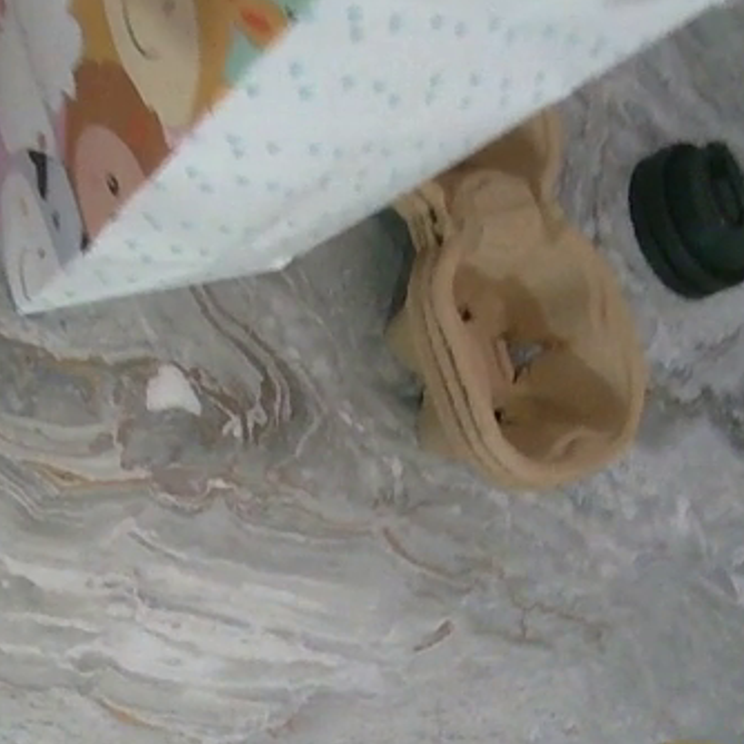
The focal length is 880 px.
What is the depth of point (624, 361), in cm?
36.6
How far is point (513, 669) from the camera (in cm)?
38.1
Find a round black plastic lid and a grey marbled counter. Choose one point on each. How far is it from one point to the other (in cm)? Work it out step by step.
Round black plastic lid: pixel (700, 221), depth: about 46.7 cm
Grey marbled counter: pixel (219, 600), depth: about 31.1 cm
Gap in the image plane: about 30.7 cm
Depth gap = 46.7 - 31.1 = 15.6 cm
Distance = sqrt(gap in the image plane^2 + depth gap^2) = sqrt(30.7^2 + 15.6^2) = 34.4 cm
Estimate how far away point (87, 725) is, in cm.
27.9
